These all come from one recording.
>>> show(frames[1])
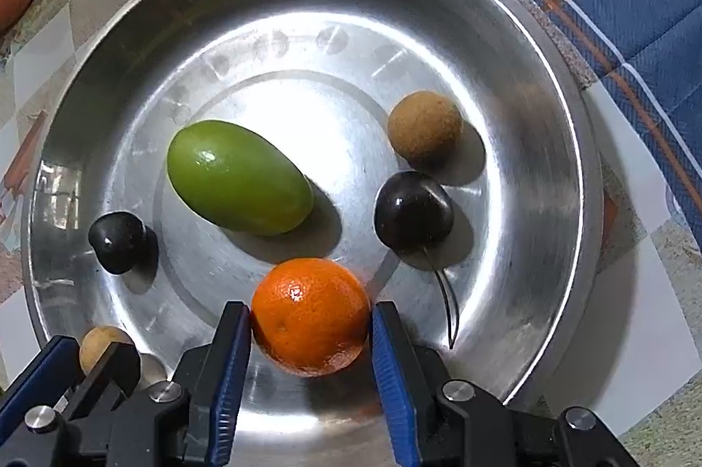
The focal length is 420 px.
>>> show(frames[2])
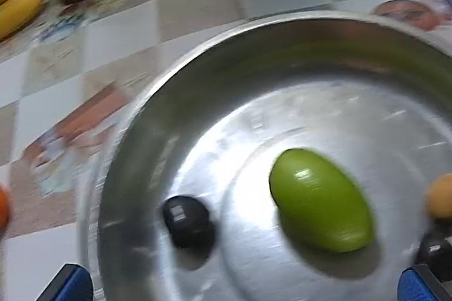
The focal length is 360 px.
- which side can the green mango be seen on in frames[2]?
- Right
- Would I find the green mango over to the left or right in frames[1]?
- Left
